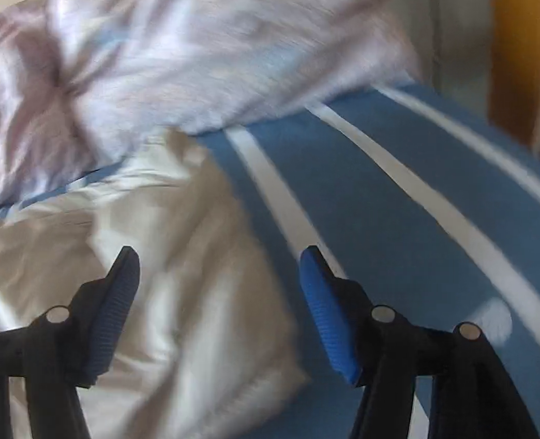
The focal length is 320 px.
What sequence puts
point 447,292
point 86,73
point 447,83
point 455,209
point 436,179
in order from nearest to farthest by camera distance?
point 447,292 < point 455,209 < point 436,179 < point 86,73 < point 447,83

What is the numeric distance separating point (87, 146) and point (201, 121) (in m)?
0.193

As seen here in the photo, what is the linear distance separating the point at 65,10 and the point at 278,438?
0.566m

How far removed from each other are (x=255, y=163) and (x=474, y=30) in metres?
1.348

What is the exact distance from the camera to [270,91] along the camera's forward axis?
1.414 ft

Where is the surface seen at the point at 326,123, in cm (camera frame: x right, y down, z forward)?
(7.4, -11.8, 38.4)

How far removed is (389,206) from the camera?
26.6 cm

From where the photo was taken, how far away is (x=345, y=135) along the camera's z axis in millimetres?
358

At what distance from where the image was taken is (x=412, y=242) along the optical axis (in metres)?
0.235

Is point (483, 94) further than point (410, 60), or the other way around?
point (483, 94)

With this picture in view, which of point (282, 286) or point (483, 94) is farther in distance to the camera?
point (483, 94)

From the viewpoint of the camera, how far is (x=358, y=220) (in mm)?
263

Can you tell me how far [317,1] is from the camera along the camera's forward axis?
38.8 centimetres

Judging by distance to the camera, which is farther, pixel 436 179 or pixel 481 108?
pixel 481 108

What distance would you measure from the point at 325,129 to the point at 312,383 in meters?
0.293

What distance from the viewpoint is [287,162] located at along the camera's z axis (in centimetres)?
34.2

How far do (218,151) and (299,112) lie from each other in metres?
0.129

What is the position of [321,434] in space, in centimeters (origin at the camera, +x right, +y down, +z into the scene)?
(3.4, 12.2, 14.9)

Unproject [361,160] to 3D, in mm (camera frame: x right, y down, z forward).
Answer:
(96, -58, 319)

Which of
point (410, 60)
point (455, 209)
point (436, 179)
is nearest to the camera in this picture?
point (455, 209)

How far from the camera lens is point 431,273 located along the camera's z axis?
21.1 centimetres

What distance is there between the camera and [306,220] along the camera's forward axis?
0.276 m
